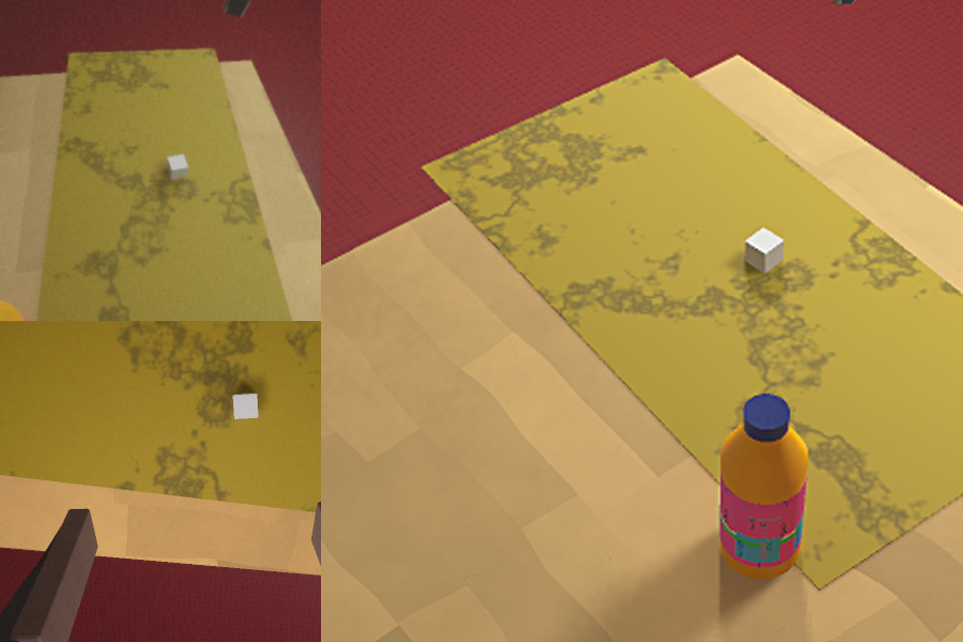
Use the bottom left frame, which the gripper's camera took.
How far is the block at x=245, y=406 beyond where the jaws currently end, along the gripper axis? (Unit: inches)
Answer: Close to 9.3 in.
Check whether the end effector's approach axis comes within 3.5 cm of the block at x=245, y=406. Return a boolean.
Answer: false
